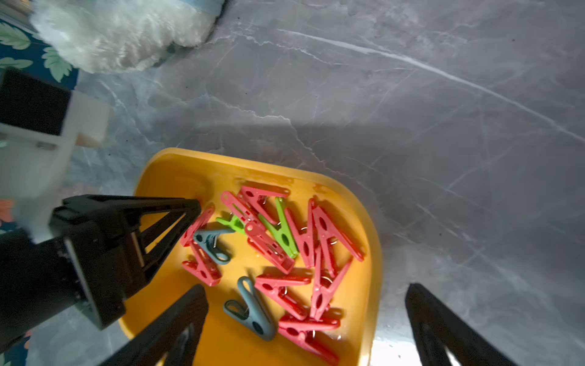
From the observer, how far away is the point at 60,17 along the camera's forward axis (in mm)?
187

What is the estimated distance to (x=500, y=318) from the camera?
5.30 inches

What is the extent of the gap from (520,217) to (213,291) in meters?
0.27

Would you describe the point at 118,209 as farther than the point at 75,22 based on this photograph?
No

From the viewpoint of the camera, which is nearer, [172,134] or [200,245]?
[200,245]

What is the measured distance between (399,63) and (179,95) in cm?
30.5

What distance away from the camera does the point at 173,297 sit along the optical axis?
0.21 metres

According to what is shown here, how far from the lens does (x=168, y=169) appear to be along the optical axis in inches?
7.98

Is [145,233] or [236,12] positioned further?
[236,12]

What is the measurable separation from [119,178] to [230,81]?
265 millimetres

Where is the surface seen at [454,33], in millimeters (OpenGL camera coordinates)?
(127, 112, -169)

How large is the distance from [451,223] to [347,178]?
0.08 m

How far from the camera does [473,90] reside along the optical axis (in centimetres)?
15.9

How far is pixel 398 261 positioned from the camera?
0.16m

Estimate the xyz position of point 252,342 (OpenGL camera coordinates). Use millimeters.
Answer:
(-43, -135, -180)

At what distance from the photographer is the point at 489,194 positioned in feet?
0.48

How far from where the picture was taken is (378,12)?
0.20 meters

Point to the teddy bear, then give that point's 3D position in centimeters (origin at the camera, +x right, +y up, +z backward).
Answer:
(120, 35), at (-19.2, 14.0, -21.5)
